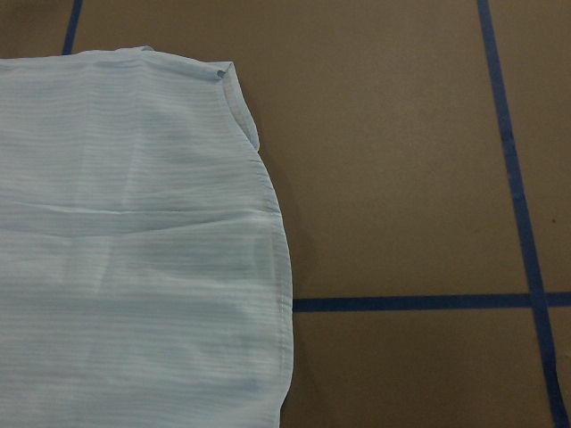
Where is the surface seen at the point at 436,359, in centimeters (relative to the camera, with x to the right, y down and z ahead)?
(10.2, 10.0, 28.1)

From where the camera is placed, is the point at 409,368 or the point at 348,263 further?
the point at 348,263

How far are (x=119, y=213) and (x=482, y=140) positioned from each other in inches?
11.81

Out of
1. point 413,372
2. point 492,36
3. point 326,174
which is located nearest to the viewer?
point 413,372

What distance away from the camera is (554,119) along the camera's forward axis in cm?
32.8

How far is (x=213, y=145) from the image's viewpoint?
357 mm

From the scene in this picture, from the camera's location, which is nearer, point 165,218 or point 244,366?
point 244,366

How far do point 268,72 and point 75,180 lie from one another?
7.72 inches

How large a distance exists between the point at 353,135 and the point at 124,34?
0.834ft

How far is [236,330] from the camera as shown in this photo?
300mm

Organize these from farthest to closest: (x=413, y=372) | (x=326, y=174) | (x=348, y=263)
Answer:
(x=326, y=174) → (x=348, y=263) → (x=413, y=372)

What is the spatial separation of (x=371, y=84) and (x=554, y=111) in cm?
14.8

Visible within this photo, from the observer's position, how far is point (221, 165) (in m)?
0.35

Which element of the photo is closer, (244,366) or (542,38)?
(244,366)

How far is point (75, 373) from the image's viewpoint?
0.979 ft

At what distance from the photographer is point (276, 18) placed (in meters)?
0.40

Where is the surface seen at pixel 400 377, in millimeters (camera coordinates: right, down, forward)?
(77, 112, 281)

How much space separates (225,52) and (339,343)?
0.28 m

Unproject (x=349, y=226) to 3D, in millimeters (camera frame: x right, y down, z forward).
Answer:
(49, 10, 321)

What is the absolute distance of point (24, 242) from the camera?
345 mm

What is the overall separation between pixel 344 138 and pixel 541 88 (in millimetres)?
166

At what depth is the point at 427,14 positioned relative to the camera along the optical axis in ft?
1.23

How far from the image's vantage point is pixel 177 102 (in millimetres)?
378
